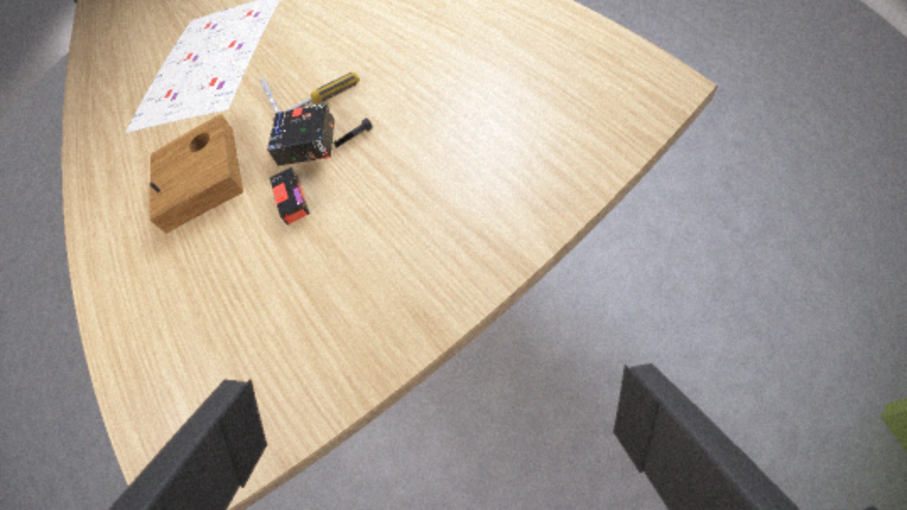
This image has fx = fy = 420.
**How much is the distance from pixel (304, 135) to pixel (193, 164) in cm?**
about 14 cm

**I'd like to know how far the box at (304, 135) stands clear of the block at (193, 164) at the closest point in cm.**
about 5 cm

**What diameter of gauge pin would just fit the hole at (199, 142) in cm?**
about 3 cm

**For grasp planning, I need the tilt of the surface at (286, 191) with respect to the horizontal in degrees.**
about 0°

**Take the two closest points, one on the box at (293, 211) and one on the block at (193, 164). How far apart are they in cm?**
about 4 cm

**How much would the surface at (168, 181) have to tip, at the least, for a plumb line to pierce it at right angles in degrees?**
about 1°

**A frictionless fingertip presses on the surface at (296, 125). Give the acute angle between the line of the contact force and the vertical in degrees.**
about 0°

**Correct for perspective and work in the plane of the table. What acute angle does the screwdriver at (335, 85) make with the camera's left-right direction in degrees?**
about 30°

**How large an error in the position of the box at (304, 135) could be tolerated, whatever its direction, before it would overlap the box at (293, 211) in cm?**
about 2 cm

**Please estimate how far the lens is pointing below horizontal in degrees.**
about 65°

